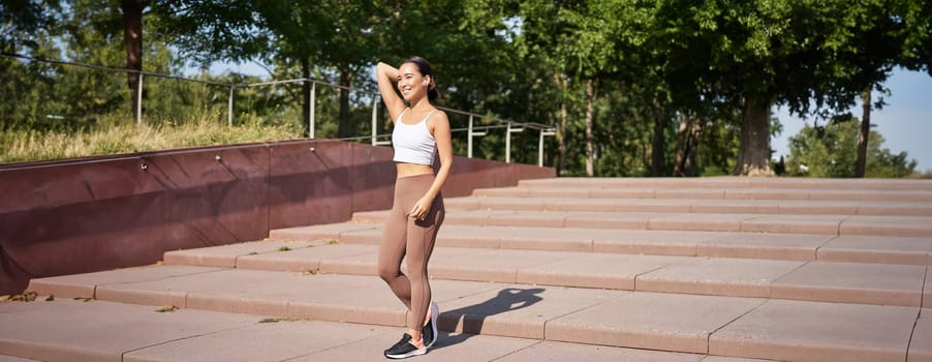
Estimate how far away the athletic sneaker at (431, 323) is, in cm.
568.0
